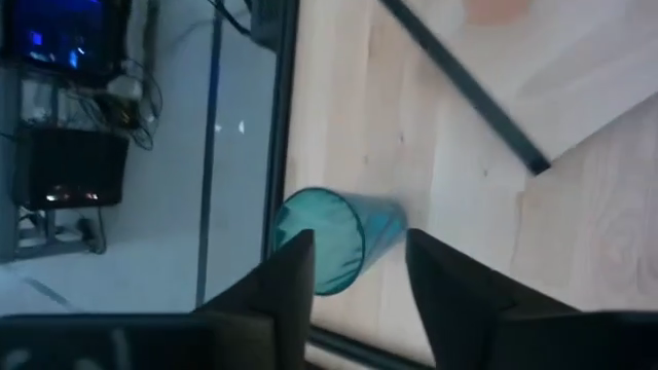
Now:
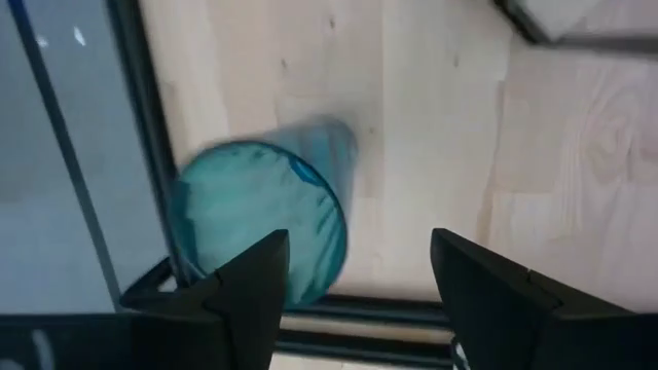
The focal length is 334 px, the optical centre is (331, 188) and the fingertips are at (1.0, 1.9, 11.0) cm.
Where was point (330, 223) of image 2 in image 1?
[354, 265]
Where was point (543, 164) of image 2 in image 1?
[558, 264]
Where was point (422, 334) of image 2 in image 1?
out of view
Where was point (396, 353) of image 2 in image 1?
out of view
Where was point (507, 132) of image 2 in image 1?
[525, 231]
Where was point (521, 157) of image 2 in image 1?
[538, 254]
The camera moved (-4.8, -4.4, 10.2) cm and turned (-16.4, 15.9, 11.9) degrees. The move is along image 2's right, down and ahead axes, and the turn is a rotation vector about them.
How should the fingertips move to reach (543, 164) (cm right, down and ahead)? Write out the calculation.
In image 1: (558, 264)
Lens distortion: small
With the camera's turn undone = (558, 264) rotated by (16.4, -15.9, -11.9) degrees = (441, 131)
Shift in x = 441 - 543 = -102 px
Pixels from centre = 441 - 331 = 110 px
Depth = (focal length × move right - pixels from centre × move ahead) / shift = (334 × (-4.8) - 110 × 10.2) / (-102) = (-1603.2 - 1122) / (-102) = -2725.2 / (-102) = 26.7 cm
Right of the camera ≈ 17.1 cm
Down from the camera ≈ -1.9 cm
From the fingertips = (right, down, depth) - fingertips = (17.1, -1.9, 26.7) - (1.0, 1.9, 11.0) = (16.1, -3.8, 15.7) cm
Between the fingers? no
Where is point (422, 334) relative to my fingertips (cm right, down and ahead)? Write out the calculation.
In image 1: out of view, so can't triangulate
Depth by eye ≈ 32.2 cm
Right of the camera = (x - centre x) × depth / focal length = (422 - 331) × 32.2 / 334 = 8.8 cm
Down from the camera = (y - centre y) × depth / focal length = (334 - 188) × 32.2 / 334 = 14.1 cm
From the fingertips = (right, down, depth) - fingertips = (8.8, 14.1, 32.2) - (1.0, 1.9, 11.0) = (7.8, 12.2, 21.2) cm
Between the fingers? no
